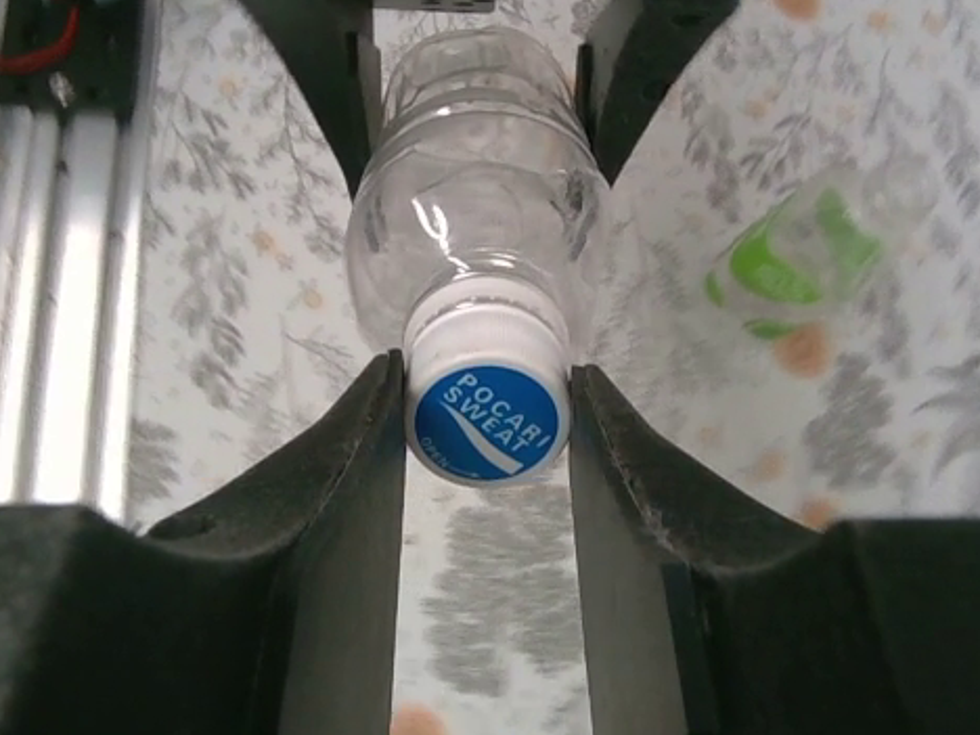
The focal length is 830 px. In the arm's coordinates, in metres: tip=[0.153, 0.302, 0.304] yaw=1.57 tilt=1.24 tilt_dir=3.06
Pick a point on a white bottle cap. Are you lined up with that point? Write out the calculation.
White bottle cap: at (488, 392)
Going straight down, the gripper lands at: (492, 378)
Offset right in the picture ≈ -0.002 m
Offset up in the picture ≈ -0.005 m
Picture right, in the arm's axes = (cos(yaw), sin(yaw)) = (cos(1.57), sin(1.57)) = (0.001, 1.000)
Picture up, in the arm's axes = (-sin(yaw), cos(yaw)) = (-1.000, 0.001)
Move = offset right × picture right + offset up × picture up = -0.002 × (0.001, 1.000) + (-0.005) × (-1.000, 0.001) = (0.005, -0.002) m
Goal = tip + move = (0.153, 0.302) + (0.005, -0.002) = (0.158, 0.300) m
Length of the move = √(0.005² + (-0.002)²) = 0.005 m
Lined up (within 0.02 m)? 0.005 < 0.02, so yes
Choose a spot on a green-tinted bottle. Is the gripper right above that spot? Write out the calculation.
Green-tinted bottle: at (792, 256)
Going straight down, the gripper lands at: (492, 378)
Offset right in the picture ≈ 0.188 m
Offset up in the picture ≈ 0.116 m
Picture right, in the arm's axes = (cos(yaw), sin(yaw)) = (cos(1.57), sin(1.57)) = (0.001, 1.000)
Picture up, in the arm's axes = (-sin(yaw), cos(yaw)) = (-1.000, 0.001)
Move = offset right × picture right + offset up × picture up = 0.188 × (0.001, 1.000) + 0.116 × (-1.000, 0.001) = (-0.116, 0.188) m
Goal = tip + move = (0.153, 0.302) + (-0.116, 0.188) = (0.037, 0.490) m
Length of the move = √((-0.116)² + 0.188²) = 0.221 m
Lined up (within 0.02 m)? 0.221 ≥ 0.02, so no
